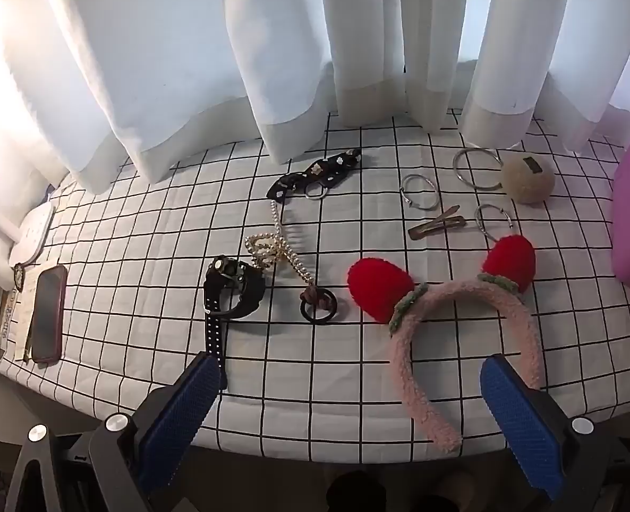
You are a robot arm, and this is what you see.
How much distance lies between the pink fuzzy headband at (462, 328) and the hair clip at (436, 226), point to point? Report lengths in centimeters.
11.6
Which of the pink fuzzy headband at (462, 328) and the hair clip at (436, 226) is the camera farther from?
hair clip
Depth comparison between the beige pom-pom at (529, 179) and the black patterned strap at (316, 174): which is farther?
black patterned strap
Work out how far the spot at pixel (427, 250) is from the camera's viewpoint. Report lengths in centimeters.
32.8
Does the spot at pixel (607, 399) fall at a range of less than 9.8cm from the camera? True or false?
false
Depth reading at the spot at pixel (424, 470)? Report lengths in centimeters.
79.8
